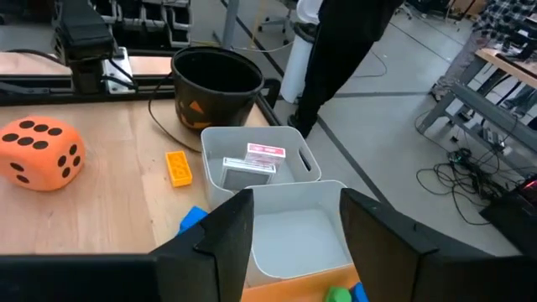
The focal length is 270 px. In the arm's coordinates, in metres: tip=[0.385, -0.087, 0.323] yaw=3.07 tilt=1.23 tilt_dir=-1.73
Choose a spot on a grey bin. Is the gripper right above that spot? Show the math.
Grey bin: at (224, 139)
Spot straight below the gripper: below the image
Gap right in the image ≈ -0.039 m
Gap up in the image ≈ 0.323 m
Image right, in the arm's axes = (cos(yaw), sin(yaw)) = (cos(3.07), sin(3.07)) = (-0.997, 0.072)
Image up, in the arm's axes = (-sin(yaw), cos(yaw)) = (-0.072, -0.997)
Move = gap right * image right + gap up * image up = -0.039 * (-0.997, 0.072) + 0.323 * (-0.072, -0.997) = (0.016, -0.325) m
Goal = tip + move = (0.385, -0.087) + (0.016, -0.325) = (0.401, -0.412) m
Length of the move = sqrt(0.016^2 + (-0.325)^2) = 0.325 m
Lined up (within 0.02 m)? 0.325 >= 0.02, so no
